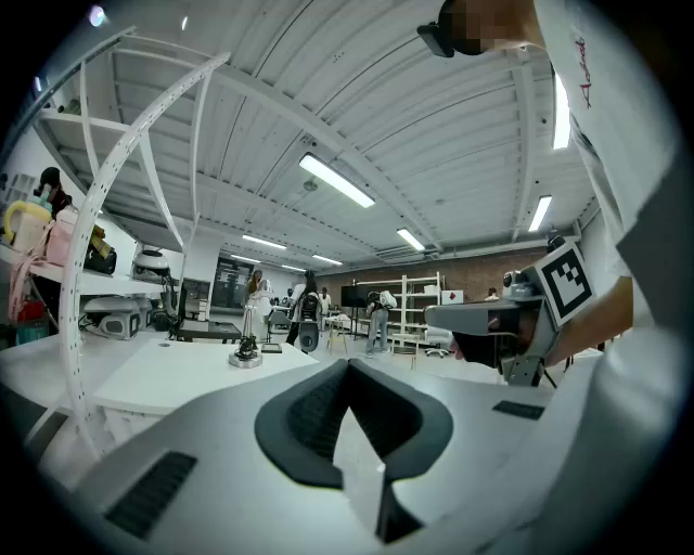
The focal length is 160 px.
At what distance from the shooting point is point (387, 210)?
3060mm

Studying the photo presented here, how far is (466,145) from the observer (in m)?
1.372

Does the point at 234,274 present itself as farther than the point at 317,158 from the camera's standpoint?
Yes

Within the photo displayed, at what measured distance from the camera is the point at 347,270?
21.149 feet

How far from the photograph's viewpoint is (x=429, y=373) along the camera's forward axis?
223.9cm

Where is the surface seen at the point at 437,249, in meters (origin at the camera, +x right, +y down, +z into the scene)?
(2.592, -0.705, 4.212)

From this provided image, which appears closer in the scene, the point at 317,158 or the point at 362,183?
the point at 317,158

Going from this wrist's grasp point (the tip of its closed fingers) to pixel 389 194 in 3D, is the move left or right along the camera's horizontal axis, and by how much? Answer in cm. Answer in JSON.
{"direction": "right", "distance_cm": 66.5}

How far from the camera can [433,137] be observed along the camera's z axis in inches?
55.04

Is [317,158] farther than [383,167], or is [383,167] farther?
[383,167]

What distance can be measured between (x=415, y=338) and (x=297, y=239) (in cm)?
413.9

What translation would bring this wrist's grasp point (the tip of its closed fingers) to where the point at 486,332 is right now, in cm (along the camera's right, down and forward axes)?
(13.8, 0.6, 2.3)

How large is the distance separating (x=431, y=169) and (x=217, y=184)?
3401mm

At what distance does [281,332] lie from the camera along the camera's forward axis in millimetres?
2875

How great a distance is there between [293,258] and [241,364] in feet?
17.937

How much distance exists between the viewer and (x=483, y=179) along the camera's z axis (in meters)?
1.793

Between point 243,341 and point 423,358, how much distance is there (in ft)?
11.480

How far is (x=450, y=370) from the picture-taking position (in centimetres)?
228.8

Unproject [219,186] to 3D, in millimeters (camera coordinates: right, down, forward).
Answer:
(-2169, -1522, 2212)

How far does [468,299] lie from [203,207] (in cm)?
704.1

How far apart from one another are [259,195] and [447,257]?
15.933 ft

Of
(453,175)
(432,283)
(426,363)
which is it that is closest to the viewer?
(453,175)

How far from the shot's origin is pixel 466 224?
307.6 cm

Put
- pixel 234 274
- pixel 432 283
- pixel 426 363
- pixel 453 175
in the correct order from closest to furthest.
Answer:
1. pixel 453 175
2. pixel 426 363
3. pixel 432 283
4. pixel 234 274

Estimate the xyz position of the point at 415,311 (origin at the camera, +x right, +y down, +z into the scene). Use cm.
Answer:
(209.5, 109.5, 456.7)

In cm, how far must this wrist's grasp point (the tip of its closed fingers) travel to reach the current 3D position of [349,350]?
373.3

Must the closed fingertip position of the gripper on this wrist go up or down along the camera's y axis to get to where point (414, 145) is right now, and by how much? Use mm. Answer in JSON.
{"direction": "up", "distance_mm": 1608}
